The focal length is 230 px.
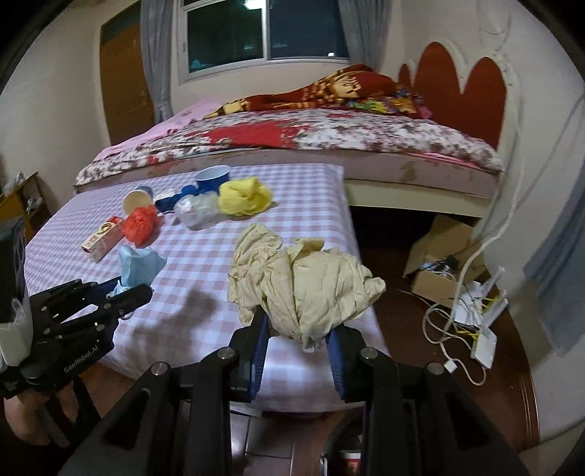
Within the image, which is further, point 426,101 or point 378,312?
point 426,101

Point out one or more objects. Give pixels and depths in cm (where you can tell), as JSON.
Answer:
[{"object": "brown door", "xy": [124, 76]}, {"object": "dark window", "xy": [263, 31]}, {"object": "cardboard box", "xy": [438, 256], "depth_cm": 84.3}, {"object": "bed", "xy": [329, 146], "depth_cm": 59.3}, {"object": "red scalloped headboard", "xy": [467, 93]}]

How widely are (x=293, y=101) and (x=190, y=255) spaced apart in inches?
56.94

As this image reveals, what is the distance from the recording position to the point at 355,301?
95 mm

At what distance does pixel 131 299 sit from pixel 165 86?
236.9cm

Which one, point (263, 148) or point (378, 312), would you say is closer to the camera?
point (263, 148)

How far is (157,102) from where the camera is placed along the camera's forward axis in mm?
1516

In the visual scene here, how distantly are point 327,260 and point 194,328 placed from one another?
184mm

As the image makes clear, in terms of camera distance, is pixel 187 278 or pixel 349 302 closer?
pixel 349 302

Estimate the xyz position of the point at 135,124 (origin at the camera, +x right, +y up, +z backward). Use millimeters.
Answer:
(-1740, 1399, -1694)

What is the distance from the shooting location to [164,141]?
65.8cm

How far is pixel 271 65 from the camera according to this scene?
4.854ft

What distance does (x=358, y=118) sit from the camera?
0.83 metres

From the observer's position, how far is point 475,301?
655mm

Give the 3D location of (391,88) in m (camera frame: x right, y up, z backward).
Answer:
(0.594, 1.006, -1.010)

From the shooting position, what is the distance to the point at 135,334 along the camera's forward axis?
208 millimetres

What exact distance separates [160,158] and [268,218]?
1.872 feet

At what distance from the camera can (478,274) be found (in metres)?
0.58
